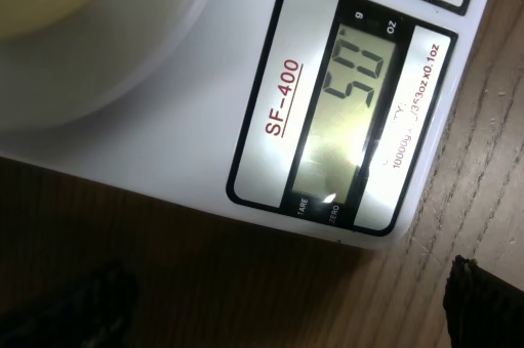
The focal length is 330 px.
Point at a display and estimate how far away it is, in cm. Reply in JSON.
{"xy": [361, 55], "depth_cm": 10.0}
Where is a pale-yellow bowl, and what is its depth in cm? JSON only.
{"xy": [12, 6], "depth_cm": 7.4}
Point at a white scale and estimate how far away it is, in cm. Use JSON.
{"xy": [275, 132], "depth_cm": 9.9}
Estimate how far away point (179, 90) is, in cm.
9.4
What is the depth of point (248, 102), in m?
0.10
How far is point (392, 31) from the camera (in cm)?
10.0
